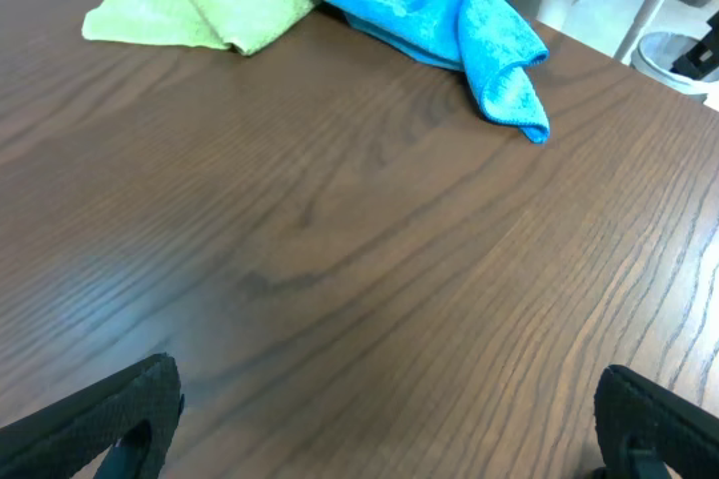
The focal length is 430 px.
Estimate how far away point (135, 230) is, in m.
0.26
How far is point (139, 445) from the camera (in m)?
0.08
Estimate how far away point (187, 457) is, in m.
0.20
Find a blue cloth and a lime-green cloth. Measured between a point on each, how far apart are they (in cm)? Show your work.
Blue cloth: pixel (472, 37), depth: about 34.4 cm
Lime-green cloth: pixel (213, 24), depth: about 36.1 cm
Offset in the image plane: about 21.5 cm
Depth offset = 36.1 - 34.4 = 1.7 cm
Total distance = sqrt(offset in the image plane^2 + depth offset^2) = sqrt(21.5^2 + 1.7^2) = 21.6 cm
